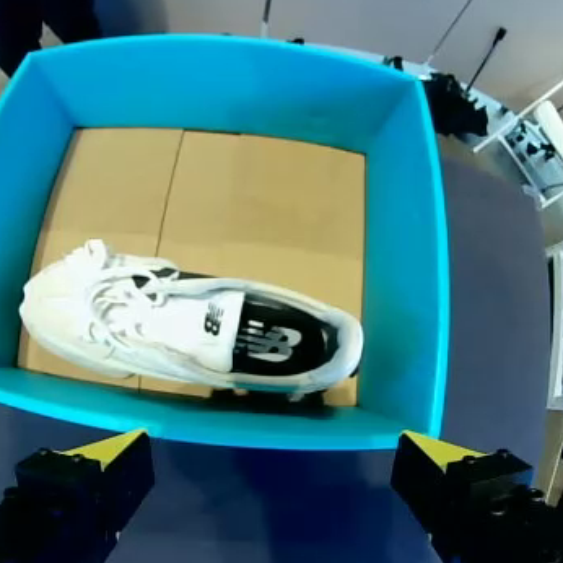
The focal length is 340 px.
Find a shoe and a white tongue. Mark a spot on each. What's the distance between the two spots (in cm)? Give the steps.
Shoe: pixel (119, 314), depth ≈ 22.5 cm
White tongue: pixel (192, 326), depth ≈ 21.7 cm
Difference in the image plane ≈ 5.7 cm
Depth difference = 22.5 - 21.7 = 0.8 cm
Total distance = sqrt(difference in the image plane^2 + depth difference^2) = sqrt(5.7^2 + 0.8^2) = 5.8 cm
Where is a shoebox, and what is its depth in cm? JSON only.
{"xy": [272, 95], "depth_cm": 28.2}
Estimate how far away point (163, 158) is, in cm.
33.2
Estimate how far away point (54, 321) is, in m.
0.233
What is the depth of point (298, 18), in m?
1.067
